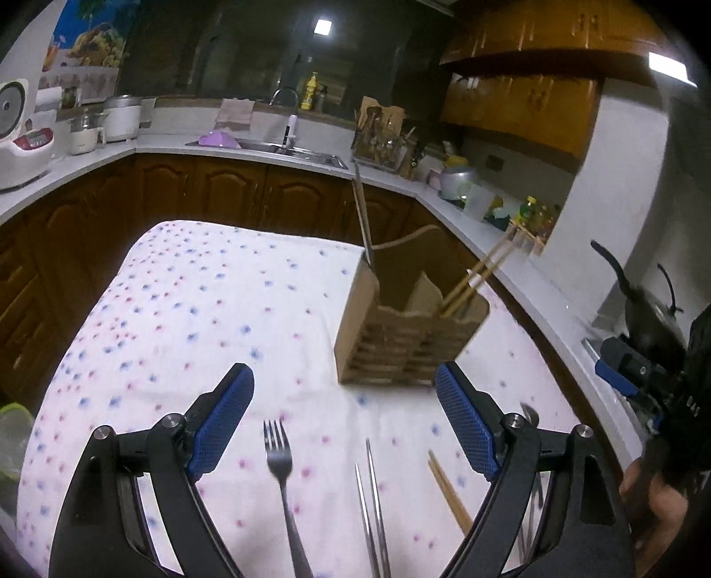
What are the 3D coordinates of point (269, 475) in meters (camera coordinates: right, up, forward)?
(-0.065, -0.161, 0.198)

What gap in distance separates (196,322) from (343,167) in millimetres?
1128

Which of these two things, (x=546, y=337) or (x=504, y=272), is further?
(x=504, y=272)

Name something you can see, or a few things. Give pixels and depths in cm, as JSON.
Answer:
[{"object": "wooden utensil holder", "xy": [409, 331], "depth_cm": 27.1}, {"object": "fork", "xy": [282, 480], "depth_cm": 19.7}]

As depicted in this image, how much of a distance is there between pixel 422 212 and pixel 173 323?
1.121m

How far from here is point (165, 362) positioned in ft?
0.825

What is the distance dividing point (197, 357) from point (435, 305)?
262 mm

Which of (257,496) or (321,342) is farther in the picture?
(321,342)

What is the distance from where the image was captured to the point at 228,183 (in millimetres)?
1105

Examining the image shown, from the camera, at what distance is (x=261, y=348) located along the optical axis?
315mm

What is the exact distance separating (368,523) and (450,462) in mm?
121

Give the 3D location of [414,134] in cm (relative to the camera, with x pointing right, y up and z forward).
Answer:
(43.1, 94.2, 141.0)

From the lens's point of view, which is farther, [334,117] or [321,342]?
[334,117]

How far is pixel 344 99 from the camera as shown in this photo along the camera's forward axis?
148.7 cm

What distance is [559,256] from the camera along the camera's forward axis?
29.37 inches

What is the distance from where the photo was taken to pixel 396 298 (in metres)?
0.317

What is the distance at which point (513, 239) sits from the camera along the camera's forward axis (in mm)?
999

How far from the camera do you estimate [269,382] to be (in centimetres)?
28.1
